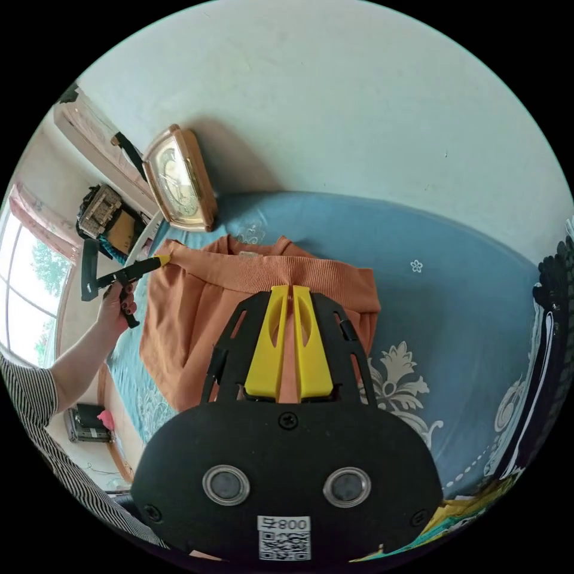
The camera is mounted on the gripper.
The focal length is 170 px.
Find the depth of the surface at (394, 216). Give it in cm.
~40.7 centimetres
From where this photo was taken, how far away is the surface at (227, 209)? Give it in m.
~0.708 metres
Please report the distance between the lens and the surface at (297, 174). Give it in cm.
~52.0 centimetres
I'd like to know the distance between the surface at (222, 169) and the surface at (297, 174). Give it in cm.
~36.6 centimetres
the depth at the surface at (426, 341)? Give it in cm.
~29.0 centimetres
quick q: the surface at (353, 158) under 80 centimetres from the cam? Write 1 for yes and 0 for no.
1
